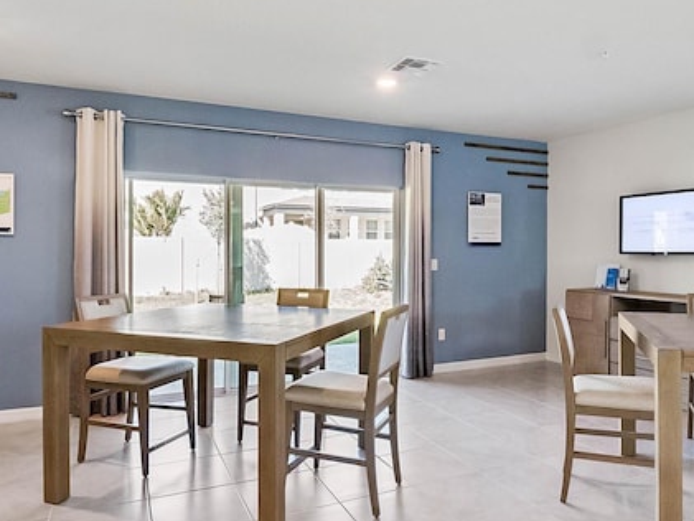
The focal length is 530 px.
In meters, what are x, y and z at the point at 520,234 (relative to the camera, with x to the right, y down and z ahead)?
(1.90, -0.28, 5.81)

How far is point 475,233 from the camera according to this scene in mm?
5541

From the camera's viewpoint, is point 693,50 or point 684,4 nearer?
point 684,4

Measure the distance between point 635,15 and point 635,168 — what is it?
259 centimetres

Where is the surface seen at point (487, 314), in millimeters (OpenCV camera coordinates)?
(1493, 573, 5631)

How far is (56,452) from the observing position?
253 cm

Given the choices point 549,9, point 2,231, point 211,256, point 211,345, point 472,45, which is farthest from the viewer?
point 211,256

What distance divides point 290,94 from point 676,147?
3.34 metres

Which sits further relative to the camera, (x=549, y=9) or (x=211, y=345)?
(x=549, y=9)

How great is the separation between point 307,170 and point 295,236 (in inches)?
23.8

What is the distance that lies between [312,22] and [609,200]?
3.71 meters

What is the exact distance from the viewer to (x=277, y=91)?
13.5 ft

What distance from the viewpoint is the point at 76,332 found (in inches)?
96.2

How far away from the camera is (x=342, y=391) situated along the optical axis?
2458 millimetres

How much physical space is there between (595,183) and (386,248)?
7.32 feet

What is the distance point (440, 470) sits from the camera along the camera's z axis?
2.90 metres

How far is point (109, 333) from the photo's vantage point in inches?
94.3

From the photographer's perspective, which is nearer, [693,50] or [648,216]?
[693,50]

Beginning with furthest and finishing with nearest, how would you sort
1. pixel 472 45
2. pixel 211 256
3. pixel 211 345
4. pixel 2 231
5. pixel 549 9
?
pixel 211 256 > pixel 2 231 > pixel 472 45 > pixel 549 9 > pixel 211 345

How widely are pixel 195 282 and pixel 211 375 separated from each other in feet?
3.59

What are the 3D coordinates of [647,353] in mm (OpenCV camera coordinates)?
(1295, 403, 2267)

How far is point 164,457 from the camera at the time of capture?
10.1 ft

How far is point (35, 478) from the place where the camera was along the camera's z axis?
2.81 metres
